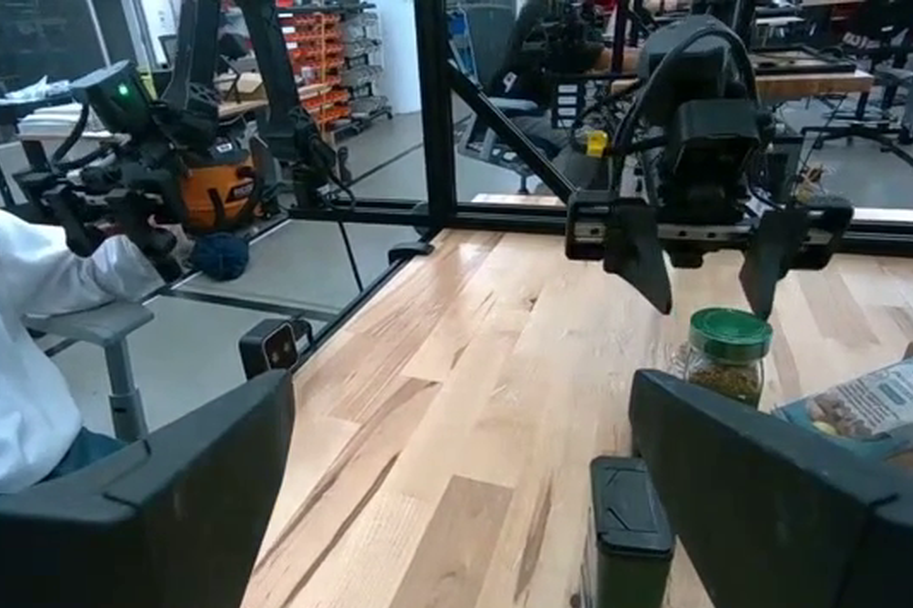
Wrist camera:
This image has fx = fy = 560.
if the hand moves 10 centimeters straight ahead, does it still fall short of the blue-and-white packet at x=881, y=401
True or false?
True.
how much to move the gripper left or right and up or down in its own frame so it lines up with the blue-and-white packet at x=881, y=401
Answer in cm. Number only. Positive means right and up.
30.3, -13.3
